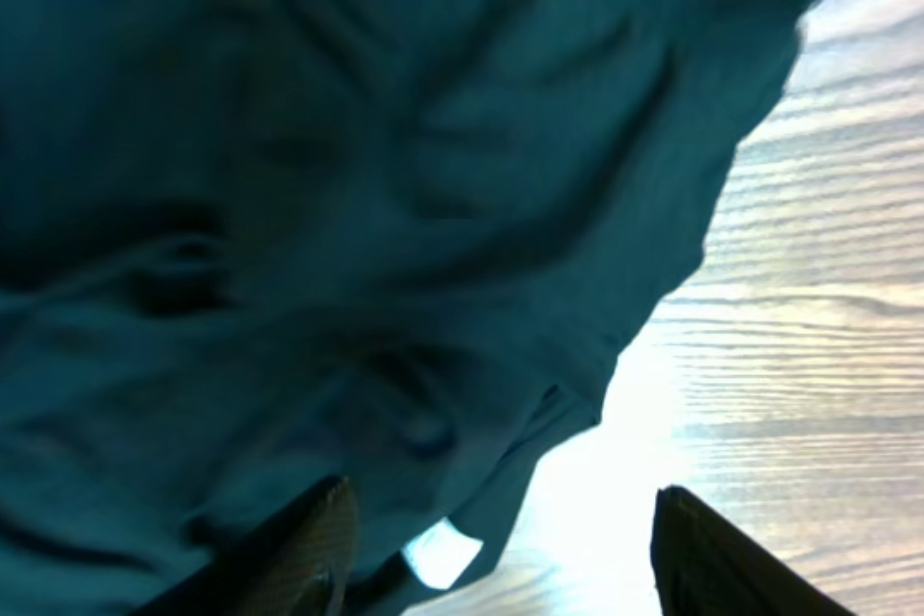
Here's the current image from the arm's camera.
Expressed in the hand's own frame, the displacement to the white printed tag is 29 mm to the left, 127 mm down and 97 mm forward.
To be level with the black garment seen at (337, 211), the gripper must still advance 123 mm.
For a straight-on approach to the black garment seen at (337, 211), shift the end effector 60 mm to the left and 16 mm up.
